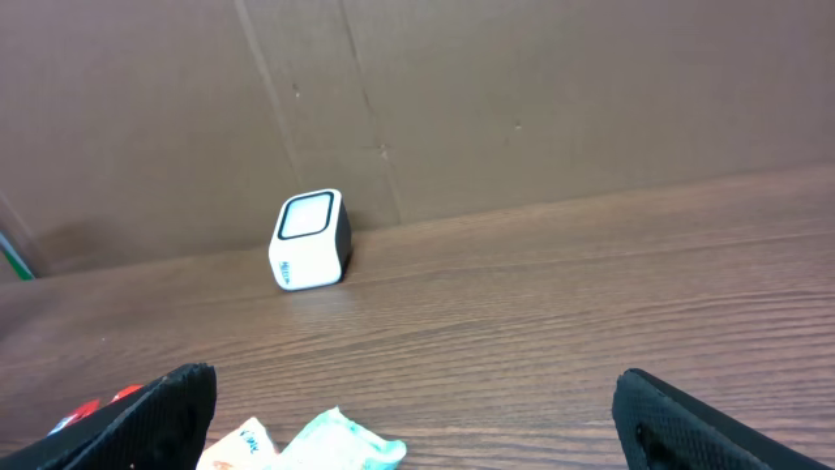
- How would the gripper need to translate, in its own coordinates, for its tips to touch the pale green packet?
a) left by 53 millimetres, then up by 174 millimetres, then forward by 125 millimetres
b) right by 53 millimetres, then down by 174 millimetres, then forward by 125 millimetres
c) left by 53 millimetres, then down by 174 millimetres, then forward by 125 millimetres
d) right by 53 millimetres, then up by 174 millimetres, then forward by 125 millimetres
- c
